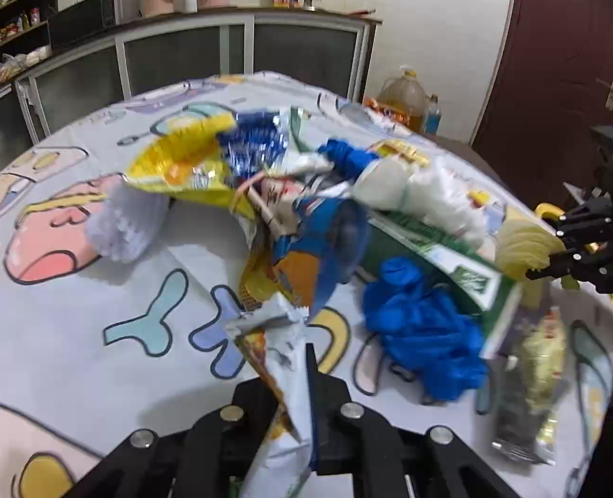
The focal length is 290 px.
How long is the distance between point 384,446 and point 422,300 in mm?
109

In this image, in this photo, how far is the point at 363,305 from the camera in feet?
0.560

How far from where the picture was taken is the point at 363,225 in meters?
0.132

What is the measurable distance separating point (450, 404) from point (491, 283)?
3.24 inches

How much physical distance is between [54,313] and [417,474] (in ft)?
0.720

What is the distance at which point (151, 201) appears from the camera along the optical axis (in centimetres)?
16.8

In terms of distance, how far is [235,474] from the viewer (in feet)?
0.182

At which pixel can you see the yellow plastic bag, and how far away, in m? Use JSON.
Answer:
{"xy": [519, 248], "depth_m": 0.180}

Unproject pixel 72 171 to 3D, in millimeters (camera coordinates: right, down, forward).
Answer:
(-275, -105, 256)

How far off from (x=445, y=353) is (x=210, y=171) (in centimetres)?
17.9

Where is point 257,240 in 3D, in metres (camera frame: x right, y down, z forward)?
(-0.028, -0.005, 0.165)

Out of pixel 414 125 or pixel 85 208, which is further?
pixel 414 125

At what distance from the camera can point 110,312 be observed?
14.8 centimetres

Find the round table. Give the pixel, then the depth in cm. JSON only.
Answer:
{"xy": [53, 323], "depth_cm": 13.3}

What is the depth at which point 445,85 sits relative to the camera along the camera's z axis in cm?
164.6

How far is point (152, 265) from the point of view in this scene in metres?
0.177

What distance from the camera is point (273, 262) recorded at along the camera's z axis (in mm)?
150

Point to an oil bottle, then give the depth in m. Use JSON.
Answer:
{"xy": [404, 97], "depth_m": 1.552}

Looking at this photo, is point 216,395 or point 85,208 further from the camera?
point 85,208

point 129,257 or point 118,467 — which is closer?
point 118,467

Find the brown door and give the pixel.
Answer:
(571,59)
